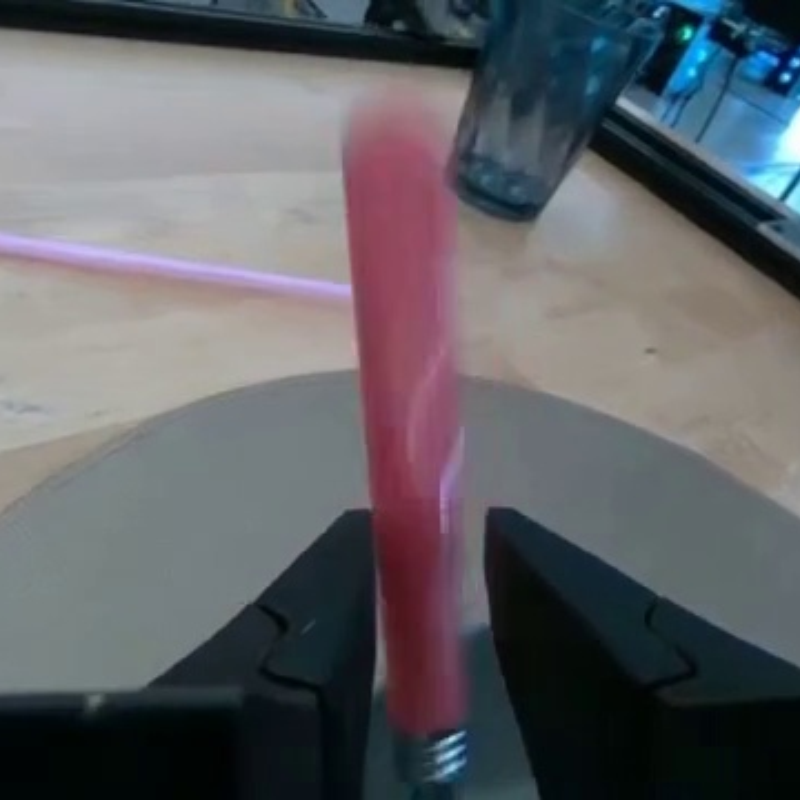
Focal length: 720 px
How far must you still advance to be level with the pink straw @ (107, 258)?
18.4 centimetres
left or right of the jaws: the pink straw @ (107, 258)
left
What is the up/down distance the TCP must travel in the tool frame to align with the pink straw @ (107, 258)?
1.5 centimetres up
